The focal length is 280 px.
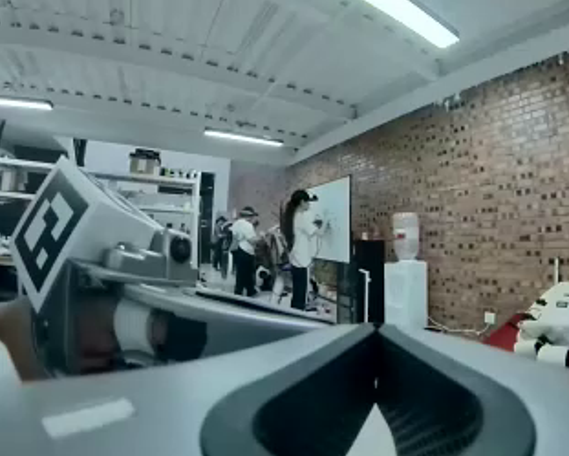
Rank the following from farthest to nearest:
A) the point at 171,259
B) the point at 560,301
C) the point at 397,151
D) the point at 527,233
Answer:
the point at 397,151, the point at 527,233, the point at 560,301, the point at 171,259

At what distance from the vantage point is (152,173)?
4.114 meters

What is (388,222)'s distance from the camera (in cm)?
292.0

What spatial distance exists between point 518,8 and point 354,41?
151.4 centimetres

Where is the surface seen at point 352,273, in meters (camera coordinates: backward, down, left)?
(-2.747, 0.473, -0.662)

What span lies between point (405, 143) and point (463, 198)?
3.197 ft

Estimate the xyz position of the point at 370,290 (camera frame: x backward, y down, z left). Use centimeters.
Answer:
(-271.5, 65.2, -84.2)

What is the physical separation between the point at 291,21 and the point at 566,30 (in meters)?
2.291

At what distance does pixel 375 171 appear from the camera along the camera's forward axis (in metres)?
3.126

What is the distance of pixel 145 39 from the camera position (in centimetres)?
244.3

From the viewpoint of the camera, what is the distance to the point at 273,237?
2.995 metres

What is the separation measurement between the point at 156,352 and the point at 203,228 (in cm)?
512.3

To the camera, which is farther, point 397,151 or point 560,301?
point 397,151

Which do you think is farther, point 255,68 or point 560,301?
point 255,68

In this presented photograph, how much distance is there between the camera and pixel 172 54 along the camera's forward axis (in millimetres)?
2699

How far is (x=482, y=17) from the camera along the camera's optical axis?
1457 mm

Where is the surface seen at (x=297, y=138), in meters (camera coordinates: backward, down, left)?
(-5.003, -1.643, -0.187)

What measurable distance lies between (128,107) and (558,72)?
5.291m

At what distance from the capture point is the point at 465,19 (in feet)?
5.057

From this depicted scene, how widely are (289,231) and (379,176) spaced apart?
124.2 centimetres

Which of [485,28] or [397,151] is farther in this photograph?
[397,151]

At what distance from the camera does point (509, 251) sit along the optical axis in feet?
5.360

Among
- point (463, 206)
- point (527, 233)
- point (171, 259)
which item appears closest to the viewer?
point (171, 259)
